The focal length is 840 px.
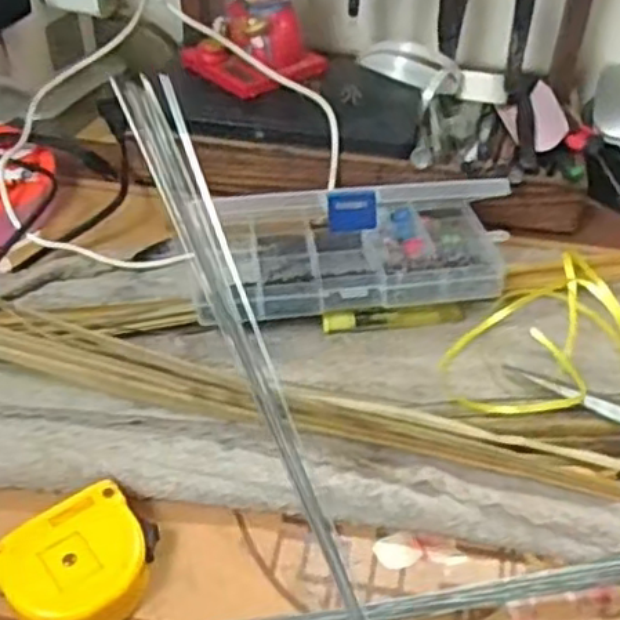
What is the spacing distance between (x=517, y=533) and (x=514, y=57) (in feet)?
1.134

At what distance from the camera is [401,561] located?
372 mm

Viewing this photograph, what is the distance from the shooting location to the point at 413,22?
1.998ft

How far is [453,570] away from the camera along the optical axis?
36.7 cm

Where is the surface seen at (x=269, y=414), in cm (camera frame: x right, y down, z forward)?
(-1.3, 3.5, 27.6)

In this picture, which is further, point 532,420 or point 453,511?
point 532,420

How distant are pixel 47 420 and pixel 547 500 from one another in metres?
0.238

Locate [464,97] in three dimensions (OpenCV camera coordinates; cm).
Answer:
(11.0, -15.1, 59.5)

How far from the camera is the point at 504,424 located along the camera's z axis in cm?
41.2

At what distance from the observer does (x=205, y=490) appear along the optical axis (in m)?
0.385

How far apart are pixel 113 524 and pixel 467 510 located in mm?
156

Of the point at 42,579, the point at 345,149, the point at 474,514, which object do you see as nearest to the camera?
the point at 42,579

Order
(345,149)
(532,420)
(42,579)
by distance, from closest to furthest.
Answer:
(42,579) < (532,420) < (345,149)

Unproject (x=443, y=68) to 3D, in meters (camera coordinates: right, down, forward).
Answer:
(0.091, -0.164, 0.572)

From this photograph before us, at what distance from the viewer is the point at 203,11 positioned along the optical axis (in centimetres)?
60.3

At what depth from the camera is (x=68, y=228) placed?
524 mm

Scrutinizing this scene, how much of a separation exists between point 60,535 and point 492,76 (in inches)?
16.55

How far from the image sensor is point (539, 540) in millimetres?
372

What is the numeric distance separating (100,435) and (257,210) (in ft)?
0.572

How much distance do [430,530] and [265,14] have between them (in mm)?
354

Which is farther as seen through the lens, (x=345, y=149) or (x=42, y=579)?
(x=345, y=149)

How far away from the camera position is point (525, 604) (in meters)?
0.357

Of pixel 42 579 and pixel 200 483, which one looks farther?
pixel 200 483
